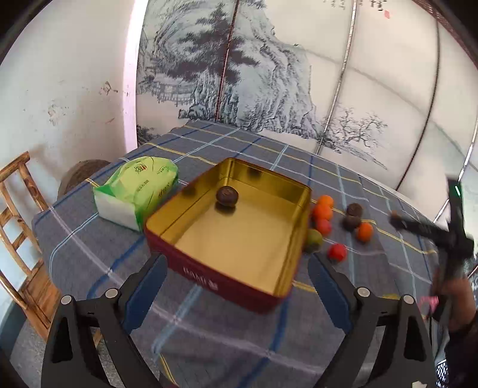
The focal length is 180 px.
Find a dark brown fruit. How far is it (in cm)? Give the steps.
Pixel: (226, 195)
Endpoints: (216, 193), (237, 198)
Size in the image = √((237 − 216)² + (198 − 193)²) = 22 px
Real size ≈ 3.7 cm
Depth = focal length × real size / size in the image = 180 × 3.7 / 22 = 30.3 cm
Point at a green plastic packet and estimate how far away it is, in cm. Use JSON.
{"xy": [136, 187], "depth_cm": 22.3}
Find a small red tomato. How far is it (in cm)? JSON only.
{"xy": [337, 252], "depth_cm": 24.1}
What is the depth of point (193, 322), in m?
0.158
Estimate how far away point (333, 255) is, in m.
0.243
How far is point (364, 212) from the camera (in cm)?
38.7
